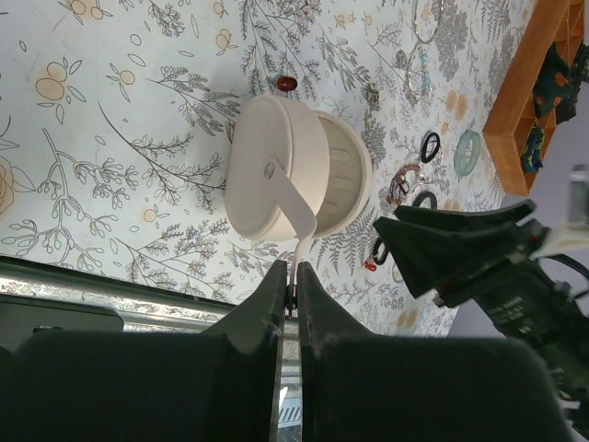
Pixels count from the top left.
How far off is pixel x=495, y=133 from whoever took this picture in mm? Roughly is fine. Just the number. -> 614
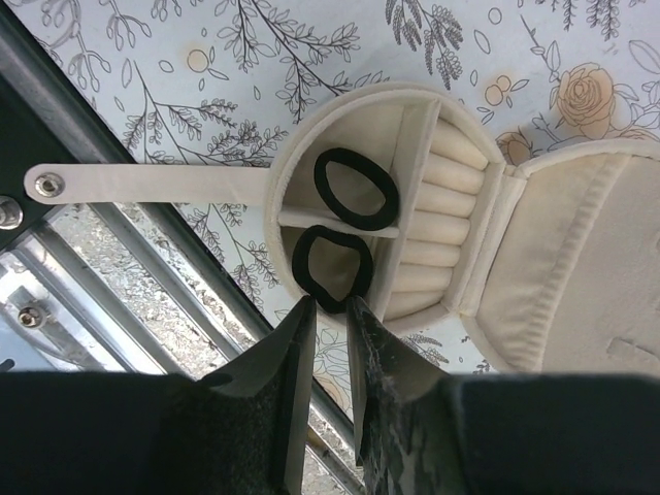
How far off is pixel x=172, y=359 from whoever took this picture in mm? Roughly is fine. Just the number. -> 202
